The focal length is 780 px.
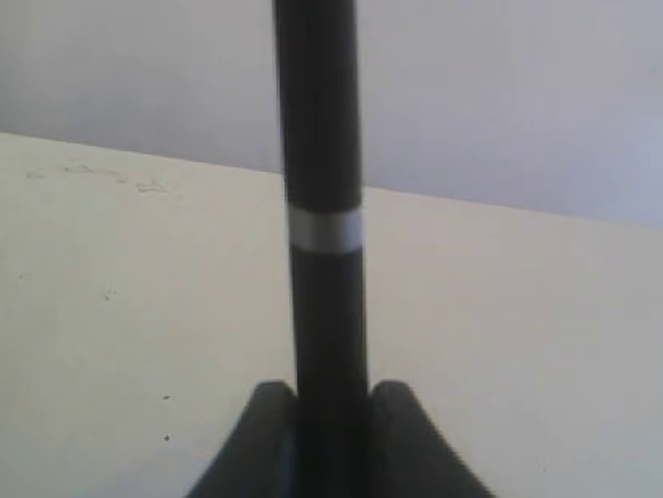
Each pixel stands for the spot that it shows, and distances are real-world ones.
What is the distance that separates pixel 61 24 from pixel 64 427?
319 mm

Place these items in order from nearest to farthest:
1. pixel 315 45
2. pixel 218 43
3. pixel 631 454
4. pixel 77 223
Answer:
pixel 315 45 < pixel 631 454 < pixel 77 223 < pixel 218 43

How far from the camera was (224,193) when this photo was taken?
1.649ft

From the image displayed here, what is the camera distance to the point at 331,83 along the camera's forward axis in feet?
0.291

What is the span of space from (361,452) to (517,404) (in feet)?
0.993

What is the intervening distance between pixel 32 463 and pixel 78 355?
6.3cm

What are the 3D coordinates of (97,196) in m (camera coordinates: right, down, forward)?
(-0.147, -0.033, 0.489)

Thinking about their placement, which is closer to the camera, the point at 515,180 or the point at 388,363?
the point at 388,363

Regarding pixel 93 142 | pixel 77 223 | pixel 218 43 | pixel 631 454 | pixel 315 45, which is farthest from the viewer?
pixel 93 142

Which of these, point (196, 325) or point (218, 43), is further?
point (218, 43)

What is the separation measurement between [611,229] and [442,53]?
0.160m

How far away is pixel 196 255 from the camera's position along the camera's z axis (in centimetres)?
45.5

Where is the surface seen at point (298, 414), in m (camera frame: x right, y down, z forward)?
(-0.005, 0.022, 0.106)

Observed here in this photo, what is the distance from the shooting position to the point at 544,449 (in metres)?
0.373

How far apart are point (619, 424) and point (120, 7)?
0.409m

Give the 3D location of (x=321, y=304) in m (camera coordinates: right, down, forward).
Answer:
(-0.001, 0.007, 0.098)

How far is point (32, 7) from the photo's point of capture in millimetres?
551

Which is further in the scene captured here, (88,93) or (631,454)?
(88,93)

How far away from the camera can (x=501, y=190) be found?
1.949ft

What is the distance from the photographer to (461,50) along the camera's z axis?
52.7cm

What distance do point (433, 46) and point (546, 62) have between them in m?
0.076

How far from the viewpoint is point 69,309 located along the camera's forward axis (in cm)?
41.5

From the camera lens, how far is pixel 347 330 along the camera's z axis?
10.0 cm
